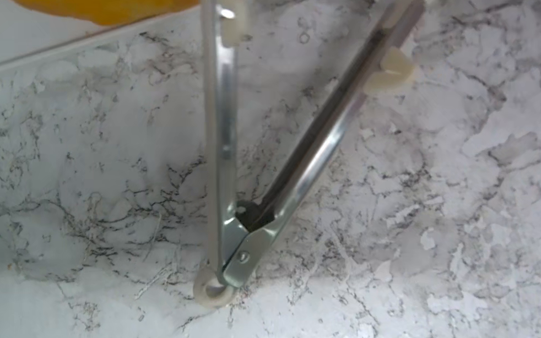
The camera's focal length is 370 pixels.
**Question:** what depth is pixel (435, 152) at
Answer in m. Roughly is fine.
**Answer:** 0.19

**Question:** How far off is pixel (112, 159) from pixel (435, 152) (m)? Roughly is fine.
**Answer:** 0.16

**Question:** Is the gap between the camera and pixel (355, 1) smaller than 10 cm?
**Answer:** No

